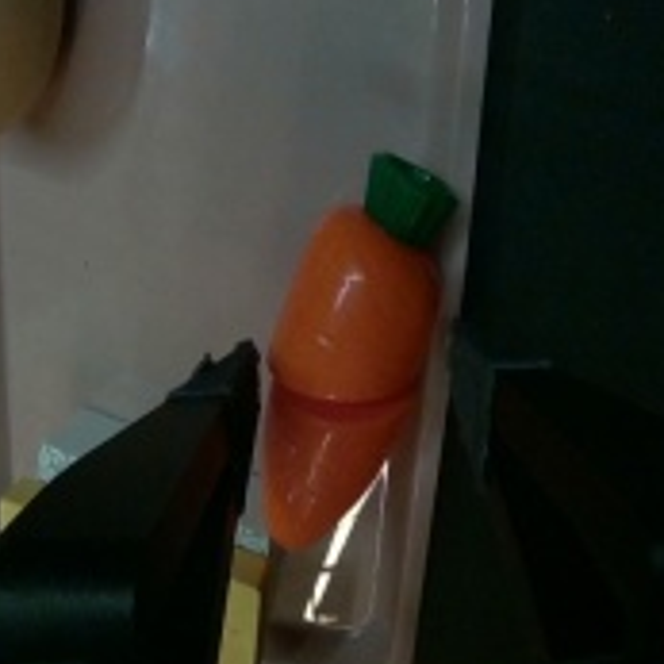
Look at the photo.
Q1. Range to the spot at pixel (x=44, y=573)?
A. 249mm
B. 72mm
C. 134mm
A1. B

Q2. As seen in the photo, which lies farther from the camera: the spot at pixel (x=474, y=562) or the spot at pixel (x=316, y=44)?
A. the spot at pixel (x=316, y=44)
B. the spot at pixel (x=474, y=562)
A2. B

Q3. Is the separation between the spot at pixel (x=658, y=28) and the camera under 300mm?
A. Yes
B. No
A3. A

